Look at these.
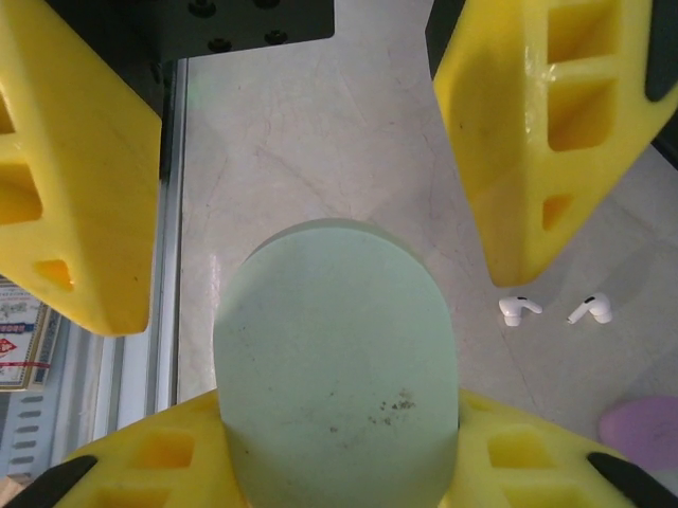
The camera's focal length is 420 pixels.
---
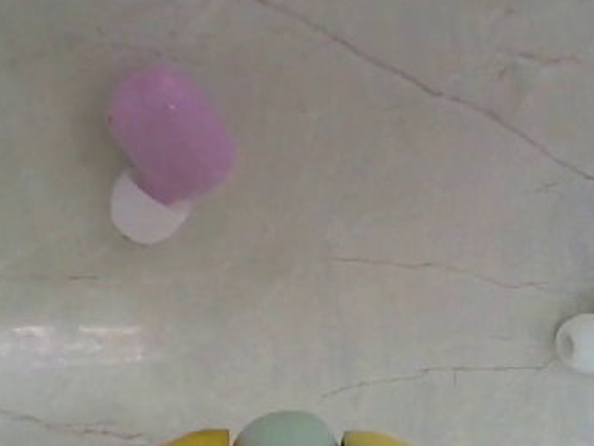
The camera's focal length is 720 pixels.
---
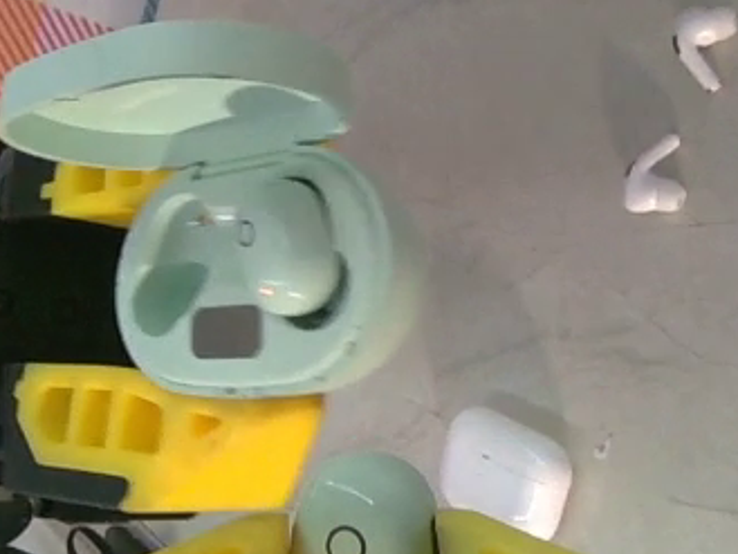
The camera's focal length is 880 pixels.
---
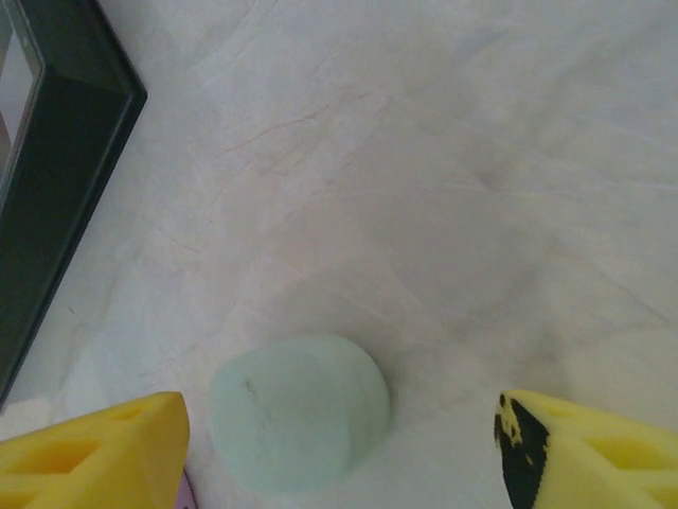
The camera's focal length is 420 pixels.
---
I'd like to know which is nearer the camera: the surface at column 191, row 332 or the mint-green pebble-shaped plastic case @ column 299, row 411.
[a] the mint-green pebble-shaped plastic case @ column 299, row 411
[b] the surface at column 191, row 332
[a] the mint-green pebble-shaped plastic case @ column 299, row 411
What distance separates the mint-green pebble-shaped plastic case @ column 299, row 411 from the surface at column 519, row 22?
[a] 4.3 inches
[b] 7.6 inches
[a] 4.3 inches
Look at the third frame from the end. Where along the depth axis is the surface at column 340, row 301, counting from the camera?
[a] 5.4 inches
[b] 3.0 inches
[a] 5.4 inches
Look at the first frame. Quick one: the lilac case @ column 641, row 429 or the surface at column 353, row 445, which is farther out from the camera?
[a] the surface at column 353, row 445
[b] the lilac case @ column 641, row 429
[b] the lilac case @ column 641, row 429
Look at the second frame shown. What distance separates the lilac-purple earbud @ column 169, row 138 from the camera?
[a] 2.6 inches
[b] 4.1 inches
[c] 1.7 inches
[b] 4.1 inches
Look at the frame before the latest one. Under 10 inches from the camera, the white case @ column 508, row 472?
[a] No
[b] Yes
[a] No
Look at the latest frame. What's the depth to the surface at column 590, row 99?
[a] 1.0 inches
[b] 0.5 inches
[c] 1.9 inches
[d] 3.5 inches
[d] 3.5 inches
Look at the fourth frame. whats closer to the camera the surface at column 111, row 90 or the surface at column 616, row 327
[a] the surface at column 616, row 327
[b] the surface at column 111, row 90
[a] the surface at column 616, row 327
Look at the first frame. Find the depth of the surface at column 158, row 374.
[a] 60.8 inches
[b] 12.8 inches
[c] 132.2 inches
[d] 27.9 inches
[b] 12.8 inches
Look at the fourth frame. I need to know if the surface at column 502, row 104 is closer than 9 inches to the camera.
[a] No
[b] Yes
[b] Yes
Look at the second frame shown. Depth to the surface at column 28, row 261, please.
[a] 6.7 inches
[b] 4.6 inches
[b] 4.6 inches
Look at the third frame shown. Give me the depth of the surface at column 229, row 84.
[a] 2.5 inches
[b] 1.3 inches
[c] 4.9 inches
[c] 4.9 inches
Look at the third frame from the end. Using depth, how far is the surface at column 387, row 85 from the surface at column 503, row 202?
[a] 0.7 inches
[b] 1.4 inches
[b] 1.4 inches
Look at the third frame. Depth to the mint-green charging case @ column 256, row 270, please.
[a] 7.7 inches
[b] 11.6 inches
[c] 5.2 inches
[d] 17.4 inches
[c] 5.2 inches
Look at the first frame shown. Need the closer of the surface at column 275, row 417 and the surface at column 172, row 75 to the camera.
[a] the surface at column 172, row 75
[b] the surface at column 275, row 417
[b] the surface at column 275, row 417
